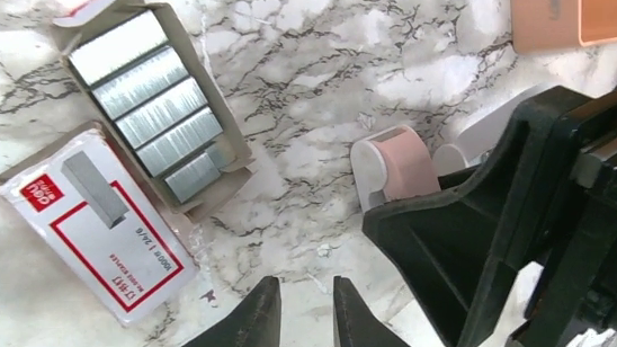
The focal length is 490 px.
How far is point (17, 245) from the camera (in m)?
0.175
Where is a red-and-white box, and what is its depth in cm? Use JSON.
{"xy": [74, 194], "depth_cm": 16.8}
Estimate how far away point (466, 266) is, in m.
0.187
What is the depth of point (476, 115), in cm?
28.9
